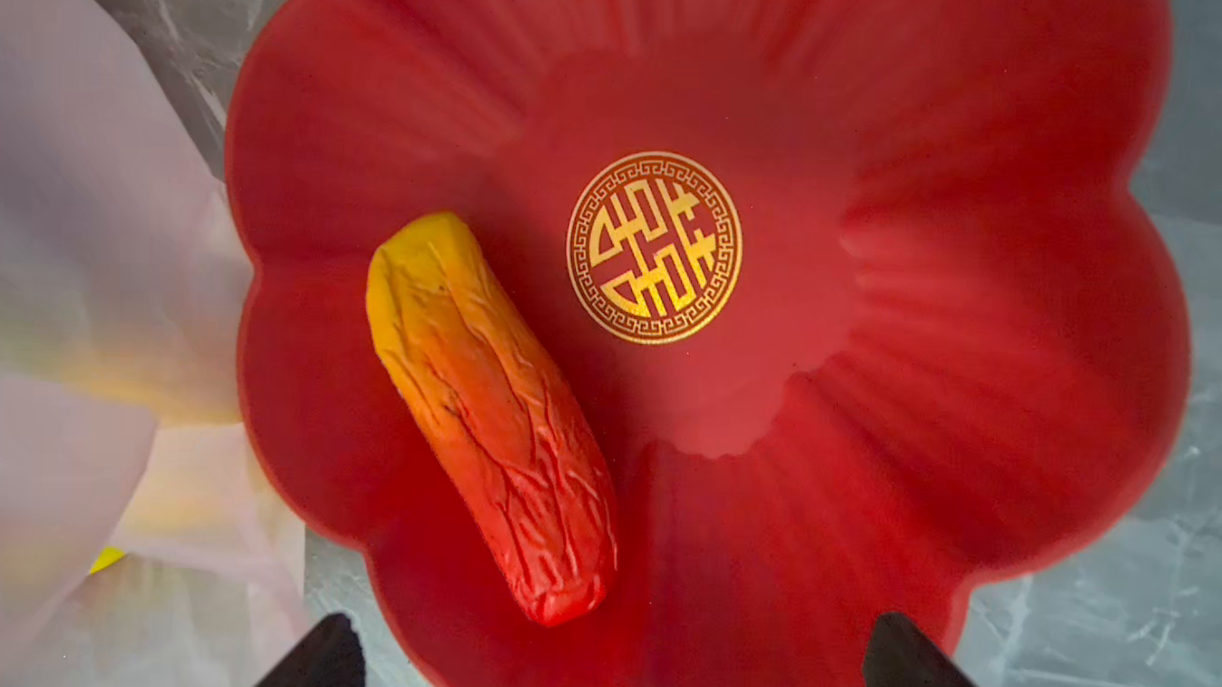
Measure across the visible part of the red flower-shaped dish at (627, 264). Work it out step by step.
True size ≈ 23.7 cm
Opposite edges: (258, 264), (1171, 264)
Size in the image = 1171 − 258 = 913 px
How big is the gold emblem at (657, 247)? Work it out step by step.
True size ≈ 6.0 cm
Opposite edges: (566, 247), (742, 247)
Size in the image = 742 − 566 = 176 px
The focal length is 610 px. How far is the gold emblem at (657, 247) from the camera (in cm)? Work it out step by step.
Depth = focal length × true size ÷ size in the image = 610 × 6.0 ÷ 176 = 20.8 cm
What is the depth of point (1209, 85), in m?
0.165
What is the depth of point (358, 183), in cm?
20.5
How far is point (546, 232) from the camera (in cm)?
21.5
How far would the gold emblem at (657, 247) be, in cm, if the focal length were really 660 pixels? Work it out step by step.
Depth = focal length × true size ÷ size in the image = 660 × 6.0 ÷ 176 = 22.5 cm
